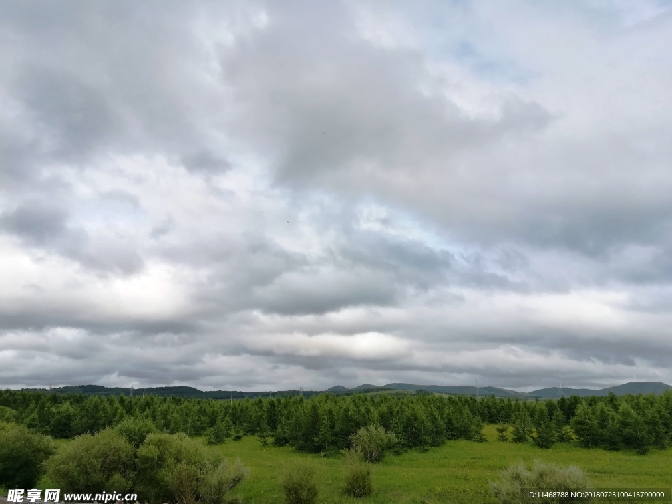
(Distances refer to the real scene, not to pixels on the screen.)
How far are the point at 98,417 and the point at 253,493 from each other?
203ft

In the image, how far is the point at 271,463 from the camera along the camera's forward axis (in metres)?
48.6

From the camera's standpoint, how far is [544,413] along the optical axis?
219 ft

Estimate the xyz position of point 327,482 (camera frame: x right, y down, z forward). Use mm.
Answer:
(-718, 18619, 34611)

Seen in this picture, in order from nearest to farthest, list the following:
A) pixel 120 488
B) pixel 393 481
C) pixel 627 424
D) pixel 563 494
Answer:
pixel 563 494
pixel 120 488
pixel 393 481
pixel 627 424

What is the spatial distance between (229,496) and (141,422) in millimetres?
8722

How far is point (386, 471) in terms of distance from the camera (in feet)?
135

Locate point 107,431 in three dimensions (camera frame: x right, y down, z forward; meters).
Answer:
(-14.71, 11.66, 27.79)

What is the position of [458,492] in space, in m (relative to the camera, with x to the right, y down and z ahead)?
(8.62, 16.96, 30.20)

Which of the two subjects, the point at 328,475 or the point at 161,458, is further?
the point at 328,475

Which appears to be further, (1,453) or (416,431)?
(416,431)

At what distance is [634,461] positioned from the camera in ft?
151

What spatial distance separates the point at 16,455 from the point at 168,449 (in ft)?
36.9

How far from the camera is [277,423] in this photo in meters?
78.0

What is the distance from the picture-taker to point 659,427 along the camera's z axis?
185 ft

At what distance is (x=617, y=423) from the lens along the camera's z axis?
185 ft

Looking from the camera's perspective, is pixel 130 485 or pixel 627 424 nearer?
pixel 130 485

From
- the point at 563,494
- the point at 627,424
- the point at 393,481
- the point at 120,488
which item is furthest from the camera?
the point at 627,424

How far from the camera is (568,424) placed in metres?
70.1

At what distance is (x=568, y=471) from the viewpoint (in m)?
22.1

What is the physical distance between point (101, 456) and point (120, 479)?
1770 millimetres

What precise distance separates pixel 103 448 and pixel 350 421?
39398mm

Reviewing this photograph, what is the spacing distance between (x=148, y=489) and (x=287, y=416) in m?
45.1
